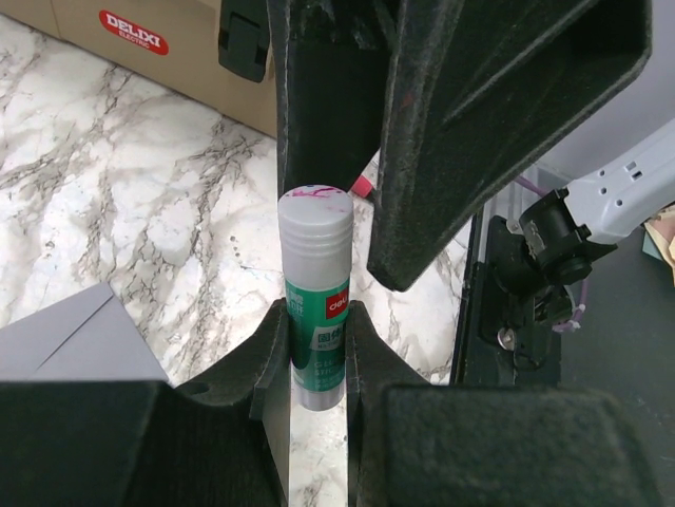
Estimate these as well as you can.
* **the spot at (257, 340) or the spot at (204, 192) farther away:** the spot at (204, 192)
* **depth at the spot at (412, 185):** 85 mm
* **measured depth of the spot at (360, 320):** 120 mm
